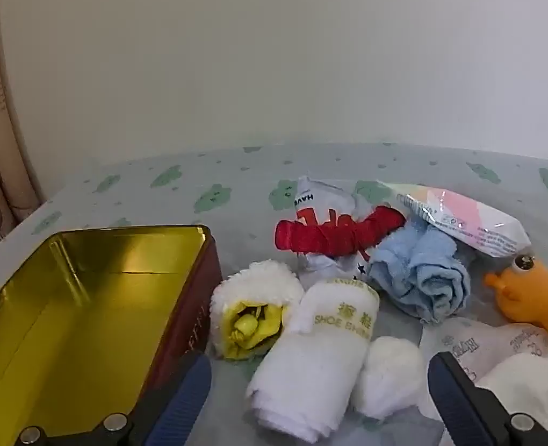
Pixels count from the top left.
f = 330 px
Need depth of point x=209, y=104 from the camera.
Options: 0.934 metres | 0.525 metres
0.525 metres
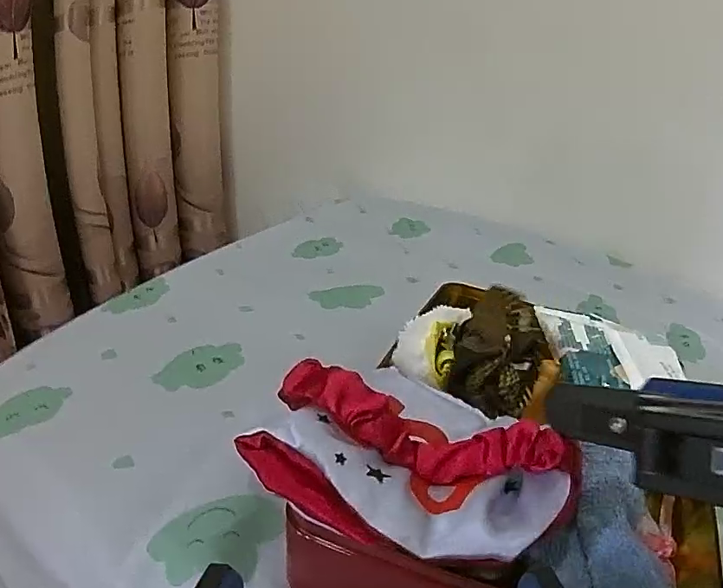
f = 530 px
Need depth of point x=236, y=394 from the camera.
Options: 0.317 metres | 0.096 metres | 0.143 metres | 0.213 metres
0.317 metres
